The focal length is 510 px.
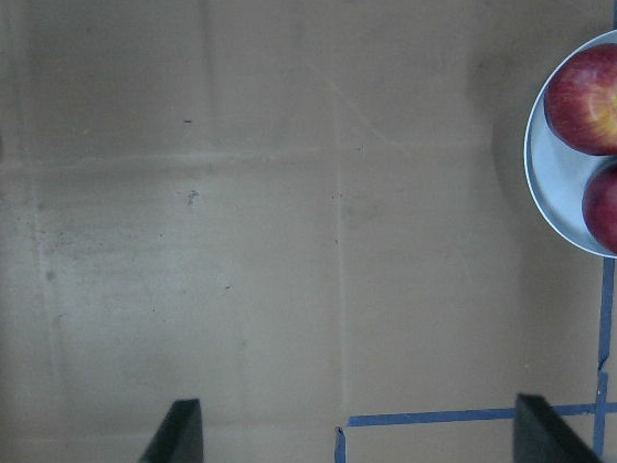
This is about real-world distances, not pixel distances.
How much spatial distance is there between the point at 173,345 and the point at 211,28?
0.873 ft

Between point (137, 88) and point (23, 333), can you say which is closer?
point (137, 88)

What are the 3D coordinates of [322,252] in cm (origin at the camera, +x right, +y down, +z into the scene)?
(1.2, 1.8, 43.3)

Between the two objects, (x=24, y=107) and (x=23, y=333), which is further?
(x=23, y=333)

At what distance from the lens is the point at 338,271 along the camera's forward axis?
0.44 m

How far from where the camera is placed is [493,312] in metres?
0.44

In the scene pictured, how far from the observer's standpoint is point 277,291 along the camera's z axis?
439 millimetres

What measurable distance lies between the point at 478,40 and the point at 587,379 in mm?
313

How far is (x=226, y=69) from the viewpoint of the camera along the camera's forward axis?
0.41 metres

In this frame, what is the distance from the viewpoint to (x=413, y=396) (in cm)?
45.6

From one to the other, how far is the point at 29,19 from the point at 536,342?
0.50 m

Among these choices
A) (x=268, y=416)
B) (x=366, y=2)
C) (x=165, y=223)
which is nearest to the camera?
(x=366, y=2)

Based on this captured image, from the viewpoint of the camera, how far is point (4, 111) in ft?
1.35

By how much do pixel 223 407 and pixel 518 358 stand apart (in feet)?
0.87

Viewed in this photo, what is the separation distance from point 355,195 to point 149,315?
20.4 cm

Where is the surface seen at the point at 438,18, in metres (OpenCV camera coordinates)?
(0.103, -0.169, 0.399)

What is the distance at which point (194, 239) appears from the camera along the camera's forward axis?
43.1cm

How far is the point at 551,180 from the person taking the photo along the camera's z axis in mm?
417

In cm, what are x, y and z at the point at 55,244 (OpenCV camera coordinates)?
(-21.1, 1.1, 43.2)

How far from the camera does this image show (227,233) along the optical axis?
0.43 meters

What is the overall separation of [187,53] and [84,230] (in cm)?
16.9

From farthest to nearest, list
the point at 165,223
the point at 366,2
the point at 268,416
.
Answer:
the point at 268,416, the point at 165,223, the point at 366,2

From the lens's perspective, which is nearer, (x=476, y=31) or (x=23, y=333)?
(x=476, y=31)
